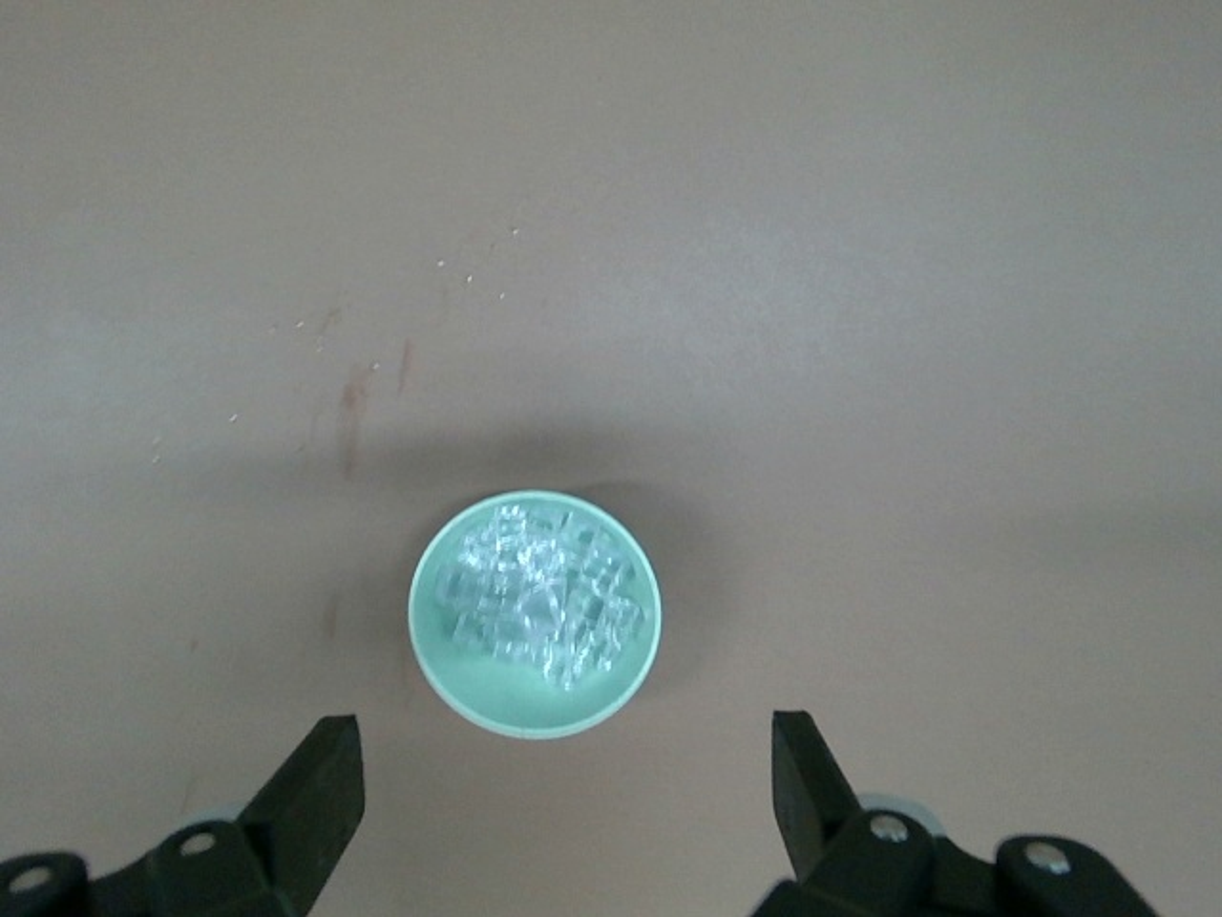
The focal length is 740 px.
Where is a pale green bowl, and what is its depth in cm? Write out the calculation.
Pixel: (506, 698)
Edges: (407, 615), (661, 615)
Size in pixels = 661 - 407 = 254 px
Physical size ≈ 13.5 cm
Depth = focal length * physical size / size in pixels = 740 * 13.5 / 254 = 39.3 cm
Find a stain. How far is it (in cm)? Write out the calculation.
Pixel: (354, 402)
Edges: (344, 476), (359, 368)
Size in pixels = sqrt((359 - 344)^2 + (476 - 368)^2) = 109 px
Physical size ≈ 6.4 cm
Depth = focal length * physical size / size in pixels = 740 * 6.4 / 109 = 43.4 cm
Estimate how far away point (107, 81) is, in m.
0.41
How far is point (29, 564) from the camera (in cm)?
44.5
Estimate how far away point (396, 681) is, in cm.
45.3
